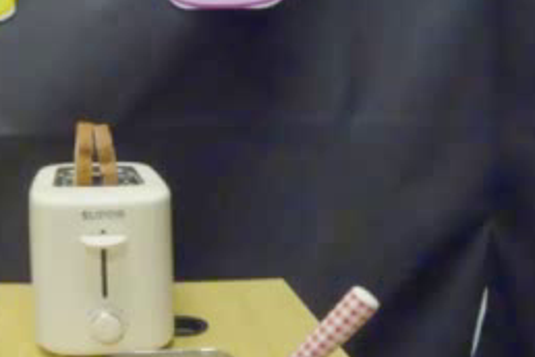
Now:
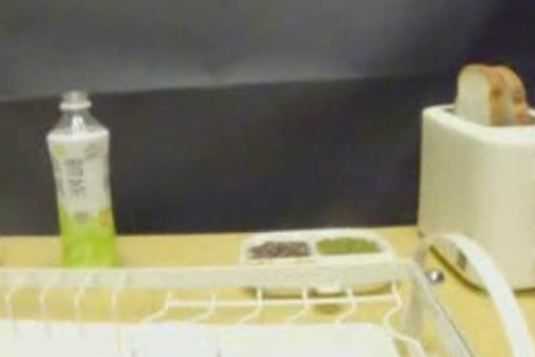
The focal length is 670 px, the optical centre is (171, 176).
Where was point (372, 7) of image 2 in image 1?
[38, 62]
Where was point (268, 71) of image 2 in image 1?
out of view
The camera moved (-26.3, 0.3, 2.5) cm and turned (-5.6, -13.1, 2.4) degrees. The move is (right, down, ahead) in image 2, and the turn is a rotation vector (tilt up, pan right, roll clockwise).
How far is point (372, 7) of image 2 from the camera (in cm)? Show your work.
Match in image 1: (38, 62)
Lens distortion: too large to triangulate
Depth ≈ 82.5 cm
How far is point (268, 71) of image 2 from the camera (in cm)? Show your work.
Match in image 1: out of view, so can't triangulate
Depth ≈ 85.5 cm
